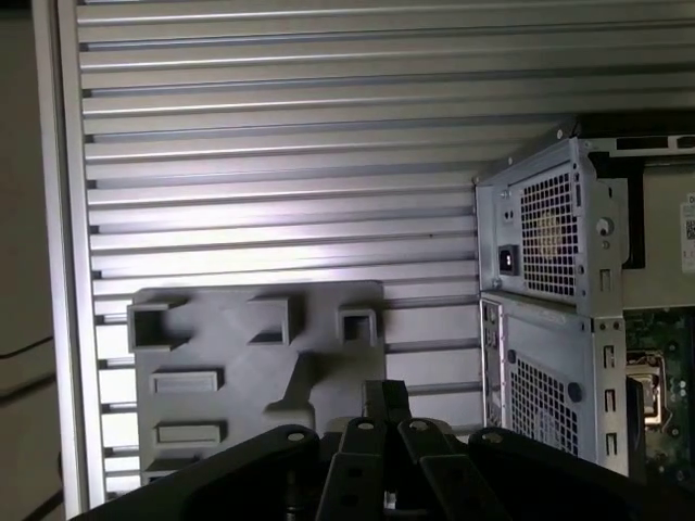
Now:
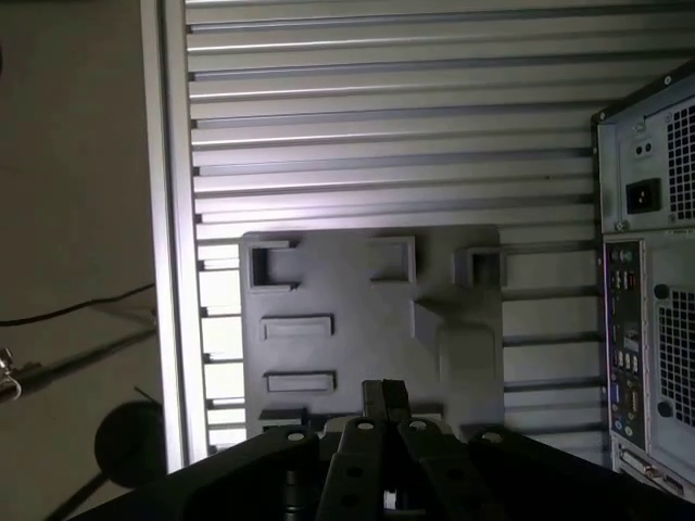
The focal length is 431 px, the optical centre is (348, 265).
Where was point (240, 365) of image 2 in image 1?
[135, 415]
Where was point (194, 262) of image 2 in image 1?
[92, 316]
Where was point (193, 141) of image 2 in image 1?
[90, 201]
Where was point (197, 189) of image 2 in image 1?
[94, 247]
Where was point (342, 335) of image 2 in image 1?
[229, 389]
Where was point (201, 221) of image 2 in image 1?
[98, 277]
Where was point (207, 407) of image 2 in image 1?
[105, 455]
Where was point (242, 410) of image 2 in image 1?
[137, 458]
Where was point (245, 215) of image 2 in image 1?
[141, 271]
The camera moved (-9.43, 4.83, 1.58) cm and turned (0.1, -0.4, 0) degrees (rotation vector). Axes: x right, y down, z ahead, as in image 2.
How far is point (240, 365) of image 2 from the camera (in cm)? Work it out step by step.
In image 1: (135, 415)
Lens distortion: small
Corrected for the turn = (135, 415) rotated by (-0.1, 0.4, 0) degrees = (139, 415)
Disparity in x = 139 − 240 = -101 px
Pixels from centre = 139 − 348 = -209 px
Depth = (focal length × move right − pixels from centre × move ahead) ÷ disparity = (431 × (-9.43) − (-209) × 1.58) ÷ (-101) = (-4064.33 − (-330.22)) ÷ (-101) = -3734.11 ÷ (-101) = 37.0 cm
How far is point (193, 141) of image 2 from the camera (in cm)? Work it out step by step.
In image 1: (90, 201)
Lens distortion: small
Corrected for the turn = (90, 201) rotated by (-0.1, 0.4, 0) degrees = (94, 202)
Disparity in x = 94 − 193 = -99 px
Pixels from centre = 94 − 348 = -254 px
Depth = (focal length × move right − pixels from centre × move ahead) ÷ disparity = (431 × (-9.43) − (-254) × 1.58) ÷ (-99) = (-4064.33 − (-401.32)) ÷ (-99) = -3663.01 ÷ (-99) = 37.0 cm
